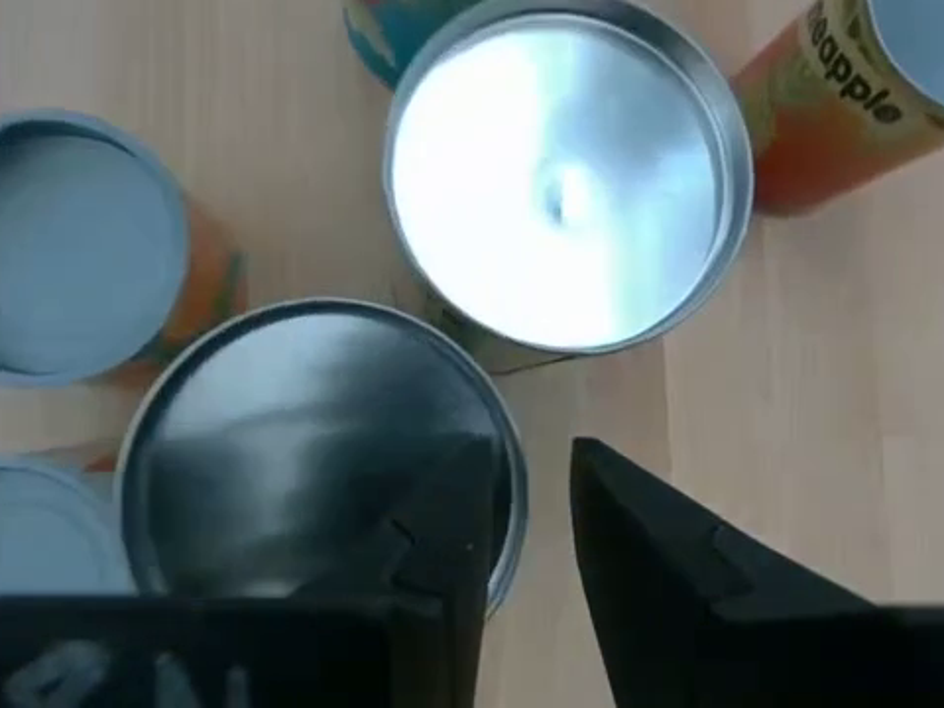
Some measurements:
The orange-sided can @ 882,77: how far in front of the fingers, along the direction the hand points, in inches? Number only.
3.9
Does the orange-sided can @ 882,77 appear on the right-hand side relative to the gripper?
yes
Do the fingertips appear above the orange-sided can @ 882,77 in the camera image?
no
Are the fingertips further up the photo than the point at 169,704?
yes
